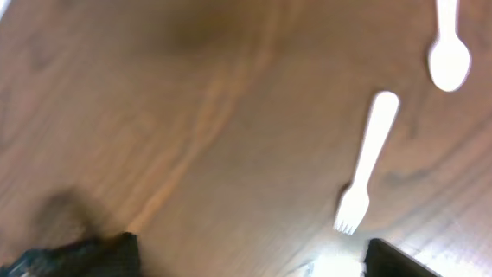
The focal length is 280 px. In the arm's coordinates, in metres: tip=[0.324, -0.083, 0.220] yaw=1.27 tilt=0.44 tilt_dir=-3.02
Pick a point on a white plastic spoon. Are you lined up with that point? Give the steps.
White plastic spoon: pixel (449, 53)
Going straight down, the gripper lands at: (289, 180)
Gap right in the picture ≈ 0.160 m
Gap up in the picture ≈ 0.136 m
Picture right, in the arm's axes = (cos(yaw), sin(yaw)) = (cos(1.27), sin(1.27)) = (0.296, 0.955)
Picture up, in the arm's axes = (-sin(yaw), cos(yaw)) = (-0.955, 0.296)
Move = gap right * picture right + gap up * picture up = 0.160 * (0.296, 0.955) + 0.136 * (-0.955, 0.296) = (-0.083, 0.193) m
Goal = tip + move = (0.324, -0.083) + (-0.083, 0.193) = (0.241, 0.110) m
Length of the move = sqrt((-0.083)^2 + 0.193^2) = 0.210 m
Lined up (within 0.02 m)? 0.210 >= 0.02, so no
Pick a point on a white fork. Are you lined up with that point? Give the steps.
White fork: pixel (354, 198)
Going straight down, the gripper lands at: (289, 180)
Gap right in the picture ≈ 0.071 m
Gap up in the picture ≈ -0.018 m
Picture right, in the arm's axes = (cos(yaw), sin(yaw)) = (cos(1.27), sin(1.27)) = (0.296, 0.955)
Picture up, in the arm's axes = (-sin(yaw), cos(yaw)) = (-0.955, 0.296)
Move = gap right * picture right + gap up * picture up = 0.071 * (0.296, 0.955) + (-0.018) * (-0.955, 0.296) = (0.038, 0.062) m
Goal = tip + move = (0.324, -0.083) + (0.038, 0.062) = (0.362, -0.021) m
Length of the move = sqrt(0.038^2 + 0.062^2) = 0.073 m
Lined up (within 0.02 m)? 0.073 >= 0.02, so no
